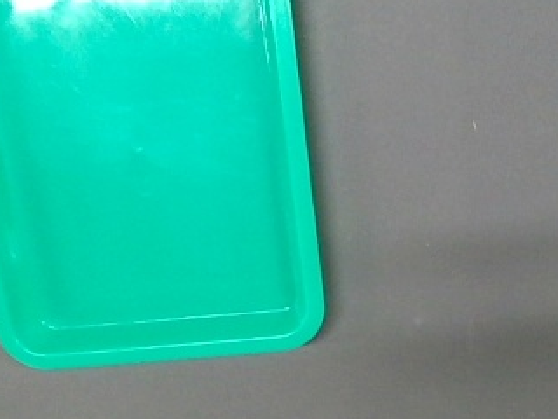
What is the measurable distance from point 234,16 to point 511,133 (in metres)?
0.221

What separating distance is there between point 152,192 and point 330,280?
15.5 cm

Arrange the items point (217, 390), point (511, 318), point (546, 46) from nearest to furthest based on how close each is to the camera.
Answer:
point (546, 46) → point (511, 318) → point (217, 390)

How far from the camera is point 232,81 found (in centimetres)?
51.9

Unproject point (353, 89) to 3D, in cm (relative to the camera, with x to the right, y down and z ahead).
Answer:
(5.6, -8.8, 51.0)

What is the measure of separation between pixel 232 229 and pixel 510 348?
0.246 meters

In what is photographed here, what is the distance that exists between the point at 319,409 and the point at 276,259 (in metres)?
0.137

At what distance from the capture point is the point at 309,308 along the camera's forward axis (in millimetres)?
517

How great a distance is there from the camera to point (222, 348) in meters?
0.538

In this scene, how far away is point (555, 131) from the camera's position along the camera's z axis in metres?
0.497

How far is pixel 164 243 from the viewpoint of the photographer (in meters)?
0.551

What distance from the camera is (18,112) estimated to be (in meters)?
0.545

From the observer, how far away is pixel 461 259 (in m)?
0.524

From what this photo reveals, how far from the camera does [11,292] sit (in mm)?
553

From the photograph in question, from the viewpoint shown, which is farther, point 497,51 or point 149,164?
point 149,164

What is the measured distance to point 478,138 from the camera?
50.5cm

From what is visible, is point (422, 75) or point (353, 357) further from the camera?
point (353, 357)

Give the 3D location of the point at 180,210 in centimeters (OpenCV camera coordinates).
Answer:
(-7.6, 0.2, 54.4)

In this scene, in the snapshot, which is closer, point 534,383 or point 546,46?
point 546,46

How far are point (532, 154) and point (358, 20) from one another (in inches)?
6.44

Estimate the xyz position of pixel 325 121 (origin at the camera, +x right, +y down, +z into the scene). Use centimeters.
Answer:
(3.6, -6.5, 51.6)

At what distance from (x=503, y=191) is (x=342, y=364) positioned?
0.191m

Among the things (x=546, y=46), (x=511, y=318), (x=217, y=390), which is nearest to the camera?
(x=546, y=46)
